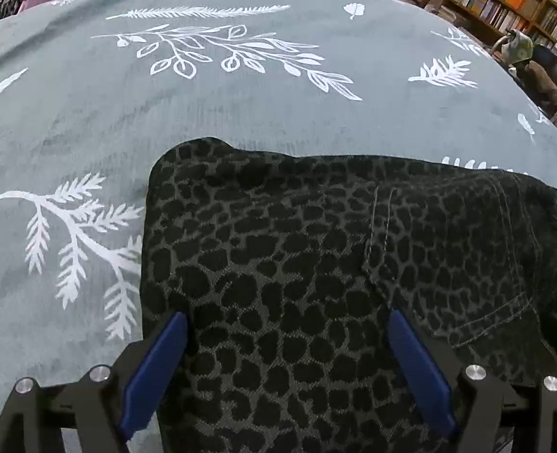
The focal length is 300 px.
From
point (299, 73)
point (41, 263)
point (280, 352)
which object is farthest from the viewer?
point (299, 73)

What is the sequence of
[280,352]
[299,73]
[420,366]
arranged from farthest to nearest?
1. [299,73]
2. [280,352]
3. [420,366]

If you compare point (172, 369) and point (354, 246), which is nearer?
point (172, 369)

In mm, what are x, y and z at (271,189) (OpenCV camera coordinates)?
(-4, -20, 163)

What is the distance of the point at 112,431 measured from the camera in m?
0.05

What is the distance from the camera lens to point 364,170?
0.18 metres

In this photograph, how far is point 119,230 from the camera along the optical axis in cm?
15.9

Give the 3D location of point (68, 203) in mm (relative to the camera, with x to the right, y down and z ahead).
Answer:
(-139, -16, 161)

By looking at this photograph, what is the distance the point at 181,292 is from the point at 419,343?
0.308ft

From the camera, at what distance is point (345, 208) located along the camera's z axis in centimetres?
15.0

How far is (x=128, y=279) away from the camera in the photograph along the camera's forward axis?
14.4cm

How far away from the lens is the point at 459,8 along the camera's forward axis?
165.6cm

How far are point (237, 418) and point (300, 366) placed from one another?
0.03m

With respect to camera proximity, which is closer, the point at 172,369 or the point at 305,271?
the point at 172,369

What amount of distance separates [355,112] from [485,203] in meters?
0.18

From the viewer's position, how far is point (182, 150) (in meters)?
0.17

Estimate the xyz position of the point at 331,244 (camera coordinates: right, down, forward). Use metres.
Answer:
(0.025, 0.008, 0.135)

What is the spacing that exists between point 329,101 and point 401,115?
89 millimetres

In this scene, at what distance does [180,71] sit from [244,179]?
0.21 metres

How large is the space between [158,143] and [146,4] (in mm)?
387

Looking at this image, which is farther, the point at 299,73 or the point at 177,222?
the point at 299,73

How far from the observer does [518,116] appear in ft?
1.40

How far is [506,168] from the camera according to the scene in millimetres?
308
